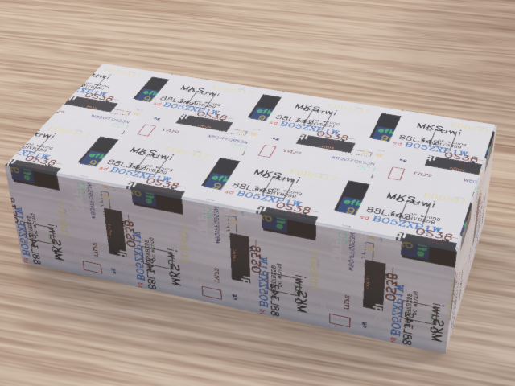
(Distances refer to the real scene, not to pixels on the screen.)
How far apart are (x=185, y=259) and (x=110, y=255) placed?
0.033 m

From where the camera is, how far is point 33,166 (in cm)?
41.7

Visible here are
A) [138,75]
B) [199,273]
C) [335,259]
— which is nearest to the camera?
[335,259]

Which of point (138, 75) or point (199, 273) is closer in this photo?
point (199, 273)

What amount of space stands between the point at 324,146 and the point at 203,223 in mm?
60

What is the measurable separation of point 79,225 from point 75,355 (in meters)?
0.052

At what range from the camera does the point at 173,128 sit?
0.438 meters

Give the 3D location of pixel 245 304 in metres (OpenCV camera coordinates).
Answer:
(-0.005, 0.043, 0.417)

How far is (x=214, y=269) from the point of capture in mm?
412

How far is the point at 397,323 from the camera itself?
0.397 meters

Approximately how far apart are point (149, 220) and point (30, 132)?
0.482 feet

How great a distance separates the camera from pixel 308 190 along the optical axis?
1.311 ft

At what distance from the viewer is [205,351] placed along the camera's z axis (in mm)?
402

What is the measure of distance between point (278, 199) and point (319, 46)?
0.224 meters

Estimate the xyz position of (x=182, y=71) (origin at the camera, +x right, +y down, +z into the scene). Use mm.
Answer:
(-40, -65, 579)

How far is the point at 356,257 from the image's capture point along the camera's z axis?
1.265 feet

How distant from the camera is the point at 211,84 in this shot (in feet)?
1.530

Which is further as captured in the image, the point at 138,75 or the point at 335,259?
the point at 138,75

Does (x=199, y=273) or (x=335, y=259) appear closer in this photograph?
(x=335, y=259)

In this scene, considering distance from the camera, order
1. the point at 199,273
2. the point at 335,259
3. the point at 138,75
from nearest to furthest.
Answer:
the point at 335,259, the point at 199,273, the point at 138,75

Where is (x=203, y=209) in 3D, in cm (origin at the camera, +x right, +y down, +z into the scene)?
(-2.0, 0.6, 39.7)

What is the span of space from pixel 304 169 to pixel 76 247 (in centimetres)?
9.8

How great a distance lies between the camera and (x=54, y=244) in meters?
0.434
